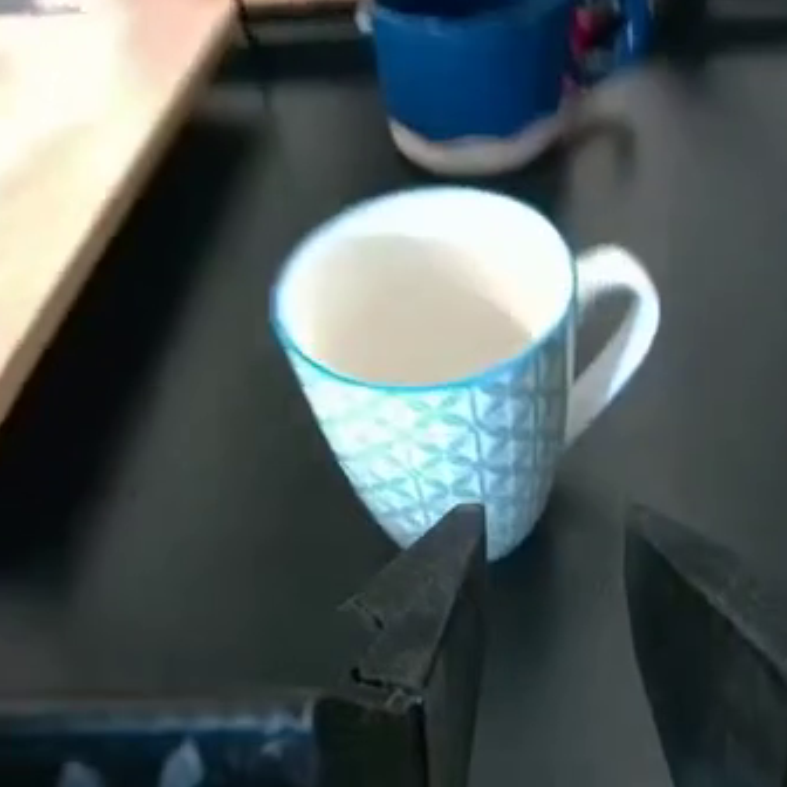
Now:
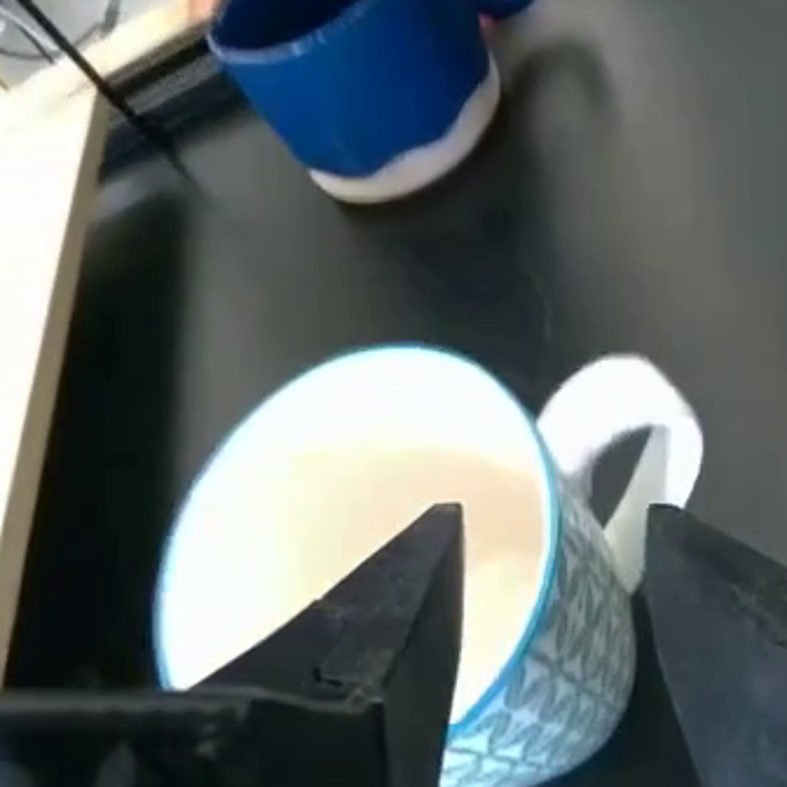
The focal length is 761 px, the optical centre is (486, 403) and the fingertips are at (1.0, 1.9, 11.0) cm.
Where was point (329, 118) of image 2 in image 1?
[434, 85]
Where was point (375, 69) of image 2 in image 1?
[484, 67]
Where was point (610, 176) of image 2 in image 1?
[618, 218]
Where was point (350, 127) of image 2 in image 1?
[445, 99]
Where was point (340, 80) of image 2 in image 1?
[455, 65]
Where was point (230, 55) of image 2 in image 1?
[379, 11]
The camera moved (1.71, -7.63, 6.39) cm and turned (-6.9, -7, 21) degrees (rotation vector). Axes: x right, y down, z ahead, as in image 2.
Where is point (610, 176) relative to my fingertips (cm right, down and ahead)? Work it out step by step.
Match in image 1: (618, 218)
Lens distortion: small
With the camera's turn undone = (618, 218) rotated by (6.9, 7, -21) degrees = (623, 58)
Disparity in y = 58 - 176 = -118 px
Pixels from centre = 58 - 403 = -345 px
Depth = (focal length · move down - pixels from centre · move ahead) / disparity = (761 · (-7.63) - (-345) · 6.39) / (-118) = (-5806.43 - (-2204.55)) / (-118) = -3601.88 / (-118) = 30.5 cm
Right of the camera = (x - centre x) · depth / focal length = (610 - 486) · 30.5 / 761 = 5.0 cm
Down from the camera = (y - centre y) · depth / focal length = (176 - 403) · 30.5 / 761 = -9.1 cm
Offset = (right, down, depth) - fingertips = (5.0, -9.1, 30.5) - (1.0, 1.9, 11.0) = (4.0, -11.0, 19.5) cm
Would the fingertips close on that exact spot? no
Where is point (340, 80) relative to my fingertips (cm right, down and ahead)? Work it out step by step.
Match in image 1: (455, 65)
Lens distortion: small
With the camera's turn undone = (455, 65) rotated by (6.9, 7, -21) degrees = (404, -27)
Disparity in y = -27 - 80 = -107 px
Pixels from centre = -27 - 403 = -430 px
Depth = (focal length · move down - pixels from centre · move ahead) / disparity = (761 · (-7.63) - (-430) · 6.39) / (-107) = (-5806.43 - (-2747.7)) / (-107) = -3058.73 / (-107) = 28.6 cm
Right of the camera = (x - centre x) · depth / focal length = (340 - 486) · 28.6 / 761 = -5.5 cm
Down from the camera = (y - centre y) · depth / focal length = (80 - 403) · 28.6 / 761 = -12.1 cm
Offset = (right, down, depth) - fingertips = (-5.5, -12.1, 28.6) - (1.0, 1.9, 11.0) = (-6.5, -14.0, 17.6) cm
Would the fingertips close on that exact spot? no
